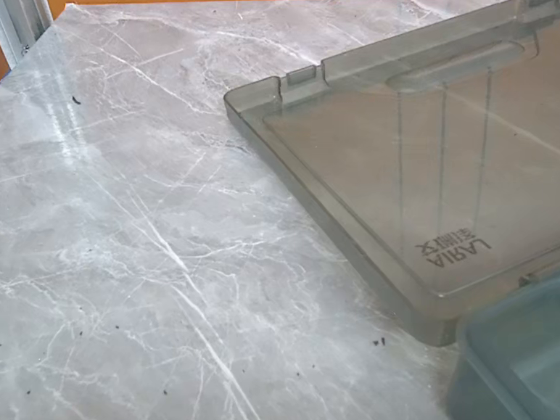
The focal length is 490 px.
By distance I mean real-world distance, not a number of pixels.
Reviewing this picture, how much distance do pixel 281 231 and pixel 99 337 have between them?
98 mm

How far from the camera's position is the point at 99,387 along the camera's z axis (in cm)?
18.6

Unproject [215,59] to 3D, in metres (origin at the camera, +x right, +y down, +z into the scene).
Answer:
(-0.049, -0.103, 0.362)

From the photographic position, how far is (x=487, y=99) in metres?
0.310

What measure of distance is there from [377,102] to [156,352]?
0.199m

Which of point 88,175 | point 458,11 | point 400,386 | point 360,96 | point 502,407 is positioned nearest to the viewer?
point 502,407

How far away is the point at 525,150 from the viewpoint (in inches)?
10.90

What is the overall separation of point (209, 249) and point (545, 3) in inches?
12.01

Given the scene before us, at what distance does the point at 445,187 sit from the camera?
260mm

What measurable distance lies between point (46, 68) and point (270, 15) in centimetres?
18.3

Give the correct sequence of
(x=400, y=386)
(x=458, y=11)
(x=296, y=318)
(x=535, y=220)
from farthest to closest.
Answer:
(x=458, y=11)
(x=535, y=220)
(x=296, y=318)
(x=400, y=386)

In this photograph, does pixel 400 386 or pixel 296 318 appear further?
pixel 296 318

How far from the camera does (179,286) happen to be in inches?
8.69

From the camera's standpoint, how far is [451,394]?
0.560 feet

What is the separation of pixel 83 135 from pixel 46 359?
15.5 cm

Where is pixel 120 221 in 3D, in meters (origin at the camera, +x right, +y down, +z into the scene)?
(-0.086, 0.006, 0.251)

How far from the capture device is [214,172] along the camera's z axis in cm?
27.5

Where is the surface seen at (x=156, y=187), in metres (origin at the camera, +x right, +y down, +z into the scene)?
(-0.070, -0.011, 0.267)

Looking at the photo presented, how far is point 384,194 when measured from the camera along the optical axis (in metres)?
0.258

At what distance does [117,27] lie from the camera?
16.14 inches

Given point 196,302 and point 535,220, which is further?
point 535,220

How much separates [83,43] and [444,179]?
302 mm
